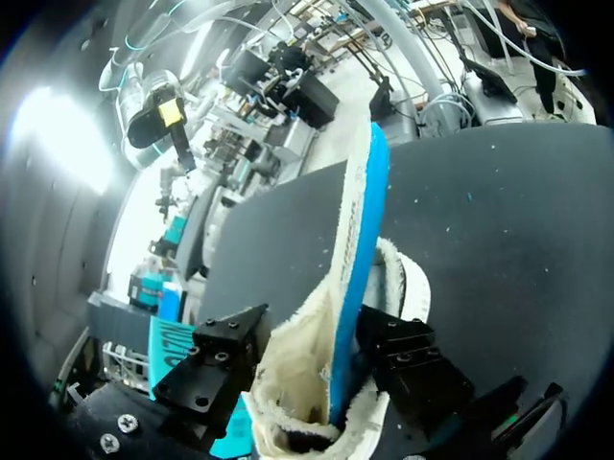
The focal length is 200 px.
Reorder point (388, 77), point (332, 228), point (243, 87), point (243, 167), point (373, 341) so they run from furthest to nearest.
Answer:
point (243, 167)
point (243, 87)
point (388, 77)
point (332, 228)
point (373, 341)

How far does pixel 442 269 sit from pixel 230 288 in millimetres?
400

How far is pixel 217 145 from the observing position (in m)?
3.281

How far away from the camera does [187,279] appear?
1011 millimetres

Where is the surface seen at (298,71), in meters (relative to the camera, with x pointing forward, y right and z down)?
(1.675, -0.160, -1.803)

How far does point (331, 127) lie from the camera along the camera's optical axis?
1.852 meters

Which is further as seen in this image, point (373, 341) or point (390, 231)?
point (390, 231)

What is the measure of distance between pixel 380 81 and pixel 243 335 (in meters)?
1.320

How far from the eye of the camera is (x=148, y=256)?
3.753 m

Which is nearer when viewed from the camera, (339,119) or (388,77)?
(388,77)

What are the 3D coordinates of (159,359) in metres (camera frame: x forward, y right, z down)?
(0.226, -0.268, 0.217)

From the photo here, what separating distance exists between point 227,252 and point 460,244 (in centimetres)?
49.7

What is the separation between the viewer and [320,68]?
2.937 meters

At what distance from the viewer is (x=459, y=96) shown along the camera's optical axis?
543 mm

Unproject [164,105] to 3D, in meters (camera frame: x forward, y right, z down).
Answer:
(0.164, -0.189, -0.165)

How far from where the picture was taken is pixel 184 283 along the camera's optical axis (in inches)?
44.29

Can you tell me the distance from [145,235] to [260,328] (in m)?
5.388

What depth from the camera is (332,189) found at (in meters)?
0.274

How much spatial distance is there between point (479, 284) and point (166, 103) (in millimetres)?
375

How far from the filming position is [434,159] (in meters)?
0.172

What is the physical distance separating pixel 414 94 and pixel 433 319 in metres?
1.698

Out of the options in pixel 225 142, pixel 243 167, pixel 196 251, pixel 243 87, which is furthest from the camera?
pixel 225 142

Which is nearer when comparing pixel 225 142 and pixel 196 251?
pixel 196 251
